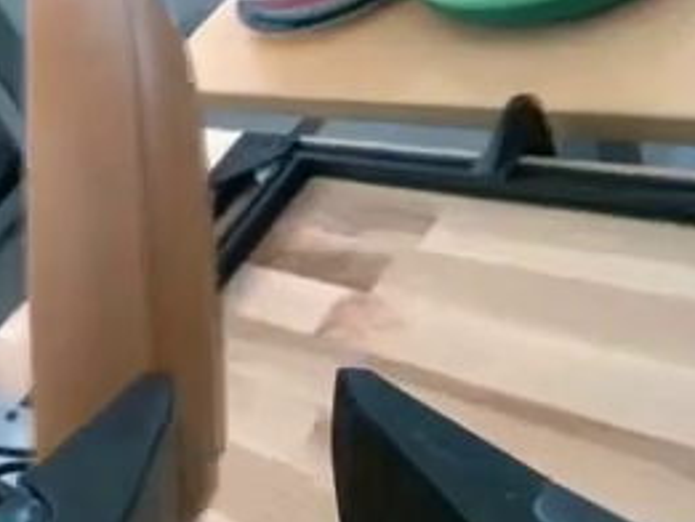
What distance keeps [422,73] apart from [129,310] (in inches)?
25.99

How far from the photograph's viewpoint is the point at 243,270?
0.65 m

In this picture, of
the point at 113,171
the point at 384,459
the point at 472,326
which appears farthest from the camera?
the point at 472,326

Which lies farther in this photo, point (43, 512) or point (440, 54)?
point (440, 54)

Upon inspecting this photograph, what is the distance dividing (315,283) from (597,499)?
246mm

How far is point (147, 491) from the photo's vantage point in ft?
0.23

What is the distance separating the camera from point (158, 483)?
3.06 inches

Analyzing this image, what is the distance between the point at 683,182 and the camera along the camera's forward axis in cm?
54.4

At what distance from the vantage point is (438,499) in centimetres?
7.5

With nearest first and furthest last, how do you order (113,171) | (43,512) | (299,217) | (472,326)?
(43,512) < (113,171) < (472,326) < (299,217)

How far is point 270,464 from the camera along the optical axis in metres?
0.52

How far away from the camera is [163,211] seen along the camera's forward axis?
0.12 meters

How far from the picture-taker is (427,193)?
63.9 cm

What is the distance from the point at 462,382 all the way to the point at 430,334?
0.04 meters

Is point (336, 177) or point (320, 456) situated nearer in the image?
point (320, 456)

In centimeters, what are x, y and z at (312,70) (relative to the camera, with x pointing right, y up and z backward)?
(-3.5, 17.9, -81.8)

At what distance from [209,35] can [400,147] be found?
0.39 metres

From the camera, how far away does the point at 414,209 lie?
0.63 meters

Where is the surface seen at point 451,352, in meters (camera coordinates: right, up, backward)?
(0.058, -0.054, -0.531)

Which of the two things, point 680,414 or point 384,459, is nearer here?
point 384,459

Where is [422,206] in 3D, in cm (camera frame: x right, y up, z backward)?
(4.9, 3.9, -63.1)

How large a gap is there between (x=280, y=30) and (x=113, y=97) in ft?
2.60

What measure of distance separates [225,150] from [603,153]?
30.2 centimetres
